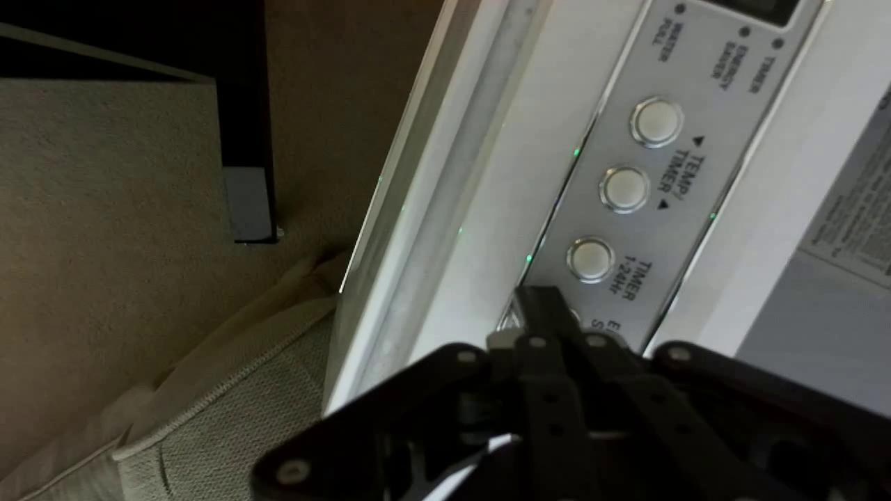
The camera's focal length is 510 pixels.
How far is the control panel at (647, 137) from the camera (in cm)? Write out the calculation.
Physical span ~ 4.7 cm
Opposite edges: (595, 113), (733, 178)
Span in the image = sqrt((733 - 595)**2 + (178 - 113)**2) = 153 px
Depth = focal length * physical span / span in the image = 510 * 4.7 / 153 = 15.7 cm
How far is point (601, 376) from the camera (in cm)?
11.3
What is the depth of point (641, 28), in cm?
15.8
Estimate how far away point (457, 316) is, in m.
0.186
